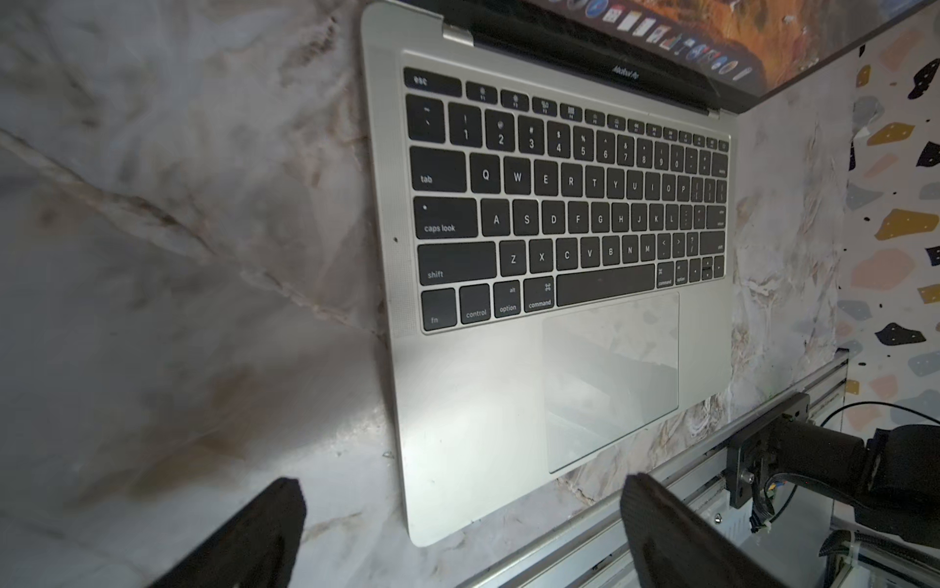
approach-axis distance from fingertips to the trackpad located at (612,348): 11.6 centimetres
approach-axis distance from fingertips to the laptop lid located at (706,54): 16.3 centimetres
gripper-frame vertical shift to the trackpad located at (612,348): 3.1 centimetres down
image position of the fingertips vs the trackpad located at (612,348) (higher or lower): lower
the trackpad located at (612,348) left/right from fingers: 9.6 centimetres to the right
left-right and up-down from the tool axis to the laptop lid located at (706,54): 13.7 centimetres to the right / 12.3 centimetres up
